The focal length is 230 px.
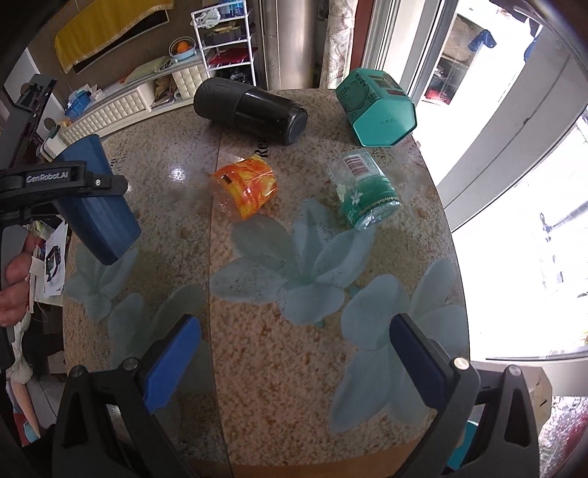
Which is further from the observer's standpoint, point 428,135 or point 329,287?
point 428,135

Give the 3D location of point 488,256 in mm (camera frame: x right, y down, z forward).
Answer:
(576, 18, 494)

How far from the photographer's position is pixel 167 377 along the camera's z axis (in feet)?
0.231

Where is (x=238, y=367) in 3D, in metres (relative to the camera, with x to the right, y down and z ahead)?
(-0.064, 0.129, 0.220)

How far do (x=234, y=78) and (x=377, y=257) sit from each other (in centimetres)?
163.3

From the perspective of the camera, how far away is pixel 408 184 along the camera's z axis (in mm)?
293

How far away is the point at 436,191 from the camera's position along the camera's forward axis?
29.1 centimetres

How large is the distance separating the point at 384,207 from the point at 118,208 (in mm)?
263

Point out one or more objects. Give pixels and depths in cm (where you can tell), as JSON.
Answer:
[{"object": "speckled table", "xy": [279, 386], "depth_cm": 21.4}, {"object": "blue cup", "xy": [97, 202]}, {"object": "orange cup", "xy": [244, 186], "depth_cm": 21.9}, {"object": "black tumbler", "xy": [250, 110], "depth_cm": 26.0}, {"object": "teal hexagonal box", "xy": [379, 107], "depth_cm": 23.3}, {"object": "green-capped jar", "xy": [362, 191], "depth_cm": 21.8}]

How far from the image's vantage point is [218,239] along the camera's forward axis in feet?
0.874

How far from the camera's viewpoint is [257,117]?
262 mm

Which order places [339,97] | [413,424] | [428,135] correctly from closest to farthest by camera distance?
1. [413,424]
2. [339,97]
3. [428,135]

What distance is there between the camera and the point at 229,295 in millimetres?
246

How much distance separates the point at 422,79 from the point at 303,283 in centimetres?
99.3

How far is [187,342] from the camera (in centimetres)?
9.5

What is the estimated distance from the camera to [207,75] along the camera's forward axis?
1.111m

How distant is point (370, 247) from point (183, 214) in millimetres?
248

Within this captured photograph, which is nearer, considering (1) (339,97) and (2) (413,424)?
(2) (413,424)
